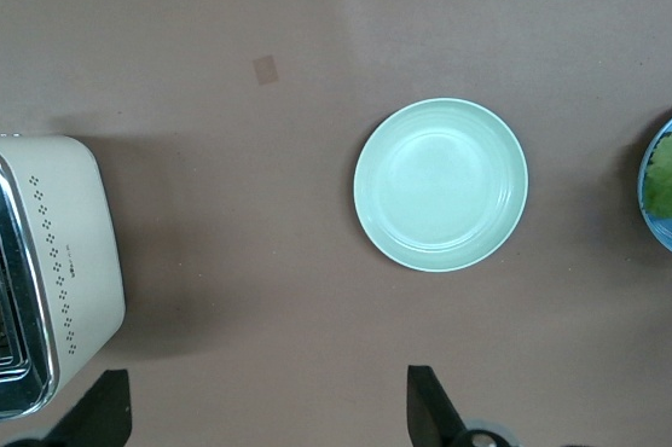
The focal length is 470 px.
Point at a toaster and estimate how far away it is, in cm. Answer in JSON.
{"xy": [16, 283], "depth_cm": 38.5}
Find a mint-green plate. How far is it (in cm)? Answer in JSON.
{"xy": [440, 178], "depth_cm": 54.9}
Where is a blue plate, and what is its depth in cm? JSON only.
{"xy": [666, 228], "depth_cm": 55.1}
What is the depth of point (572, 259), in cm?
56.9
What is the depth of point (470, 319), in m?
0.580
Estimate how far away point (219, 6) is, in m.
0.529
